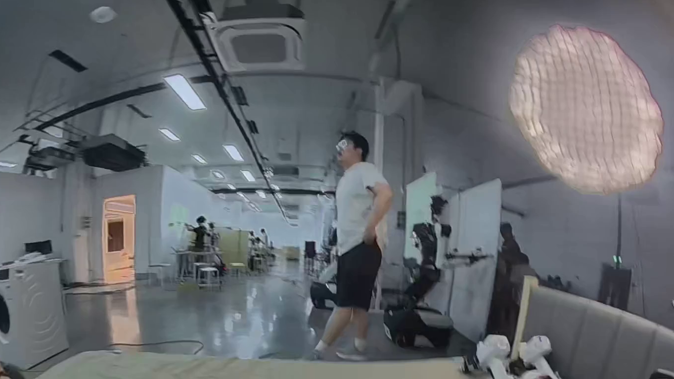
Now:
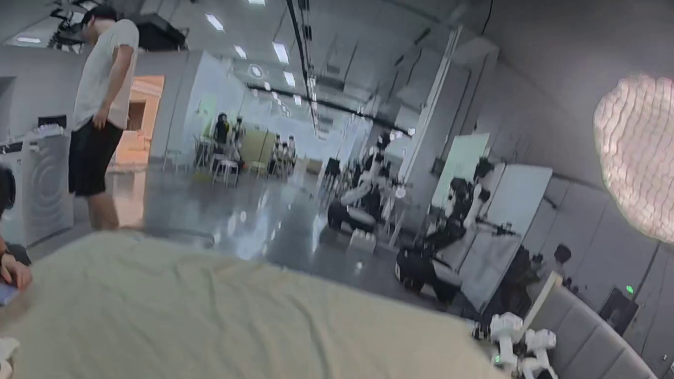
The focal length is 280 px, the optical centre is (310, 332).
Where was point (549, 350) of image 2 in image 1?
[547, 355]
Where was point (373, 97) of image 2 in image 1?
[328, 173]
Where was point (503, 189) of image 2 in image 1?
[464, 218]
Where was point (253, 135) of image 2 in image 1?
[227, 237]
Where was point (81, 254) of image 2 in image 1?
[68, 373]
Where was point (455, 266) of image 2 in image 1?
[443, 309]
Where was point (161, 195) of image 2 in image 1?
[152, 309]
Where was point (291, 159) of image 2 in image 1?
[269, 251]
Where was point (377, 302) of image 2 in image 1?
[352, 368]
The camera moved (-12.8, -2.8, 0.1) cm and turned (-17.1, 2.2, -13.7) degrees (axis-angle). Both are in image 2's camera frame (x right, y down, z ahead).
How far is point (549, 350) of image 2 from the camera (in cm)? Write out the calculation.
In image 1: (547, 355)
Lens distortion: too large to triangulate
Estimated depth ≈ 93.0 cm
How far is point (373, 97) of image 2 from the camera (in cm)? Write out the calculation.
In image 1: (328, 173)
Lens distortion: too large to triangulate
Estimated depth ≈ 511.5 cm
